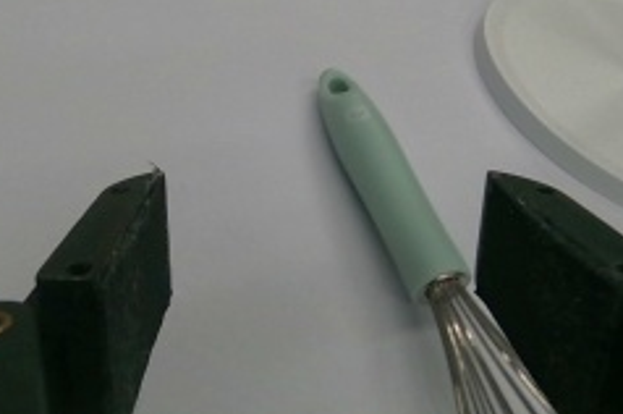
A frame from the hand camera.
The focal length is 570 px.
> will need to grip the mint-green handle, how wide is it
[cm]
2.3 cm.
> Say the depth of the mint-green handle. [cm]
21.7 cm.
